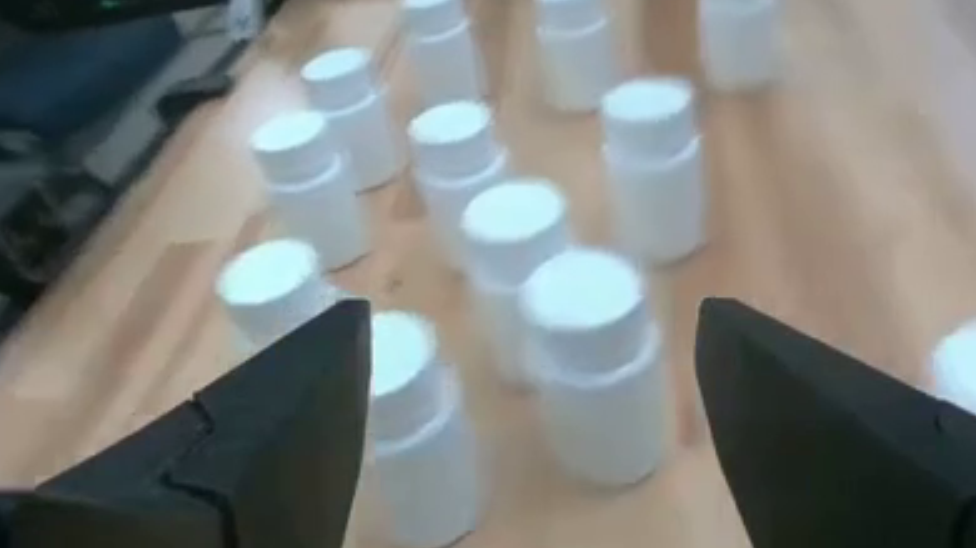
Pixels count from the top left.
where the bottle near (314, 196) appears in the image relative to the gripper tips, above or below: above
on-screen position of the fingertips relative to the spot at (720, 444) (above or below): above
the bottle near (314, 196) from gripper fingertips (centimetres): 27.5
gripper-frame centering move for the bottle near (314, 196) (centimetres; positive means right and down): -7.7, 7.8
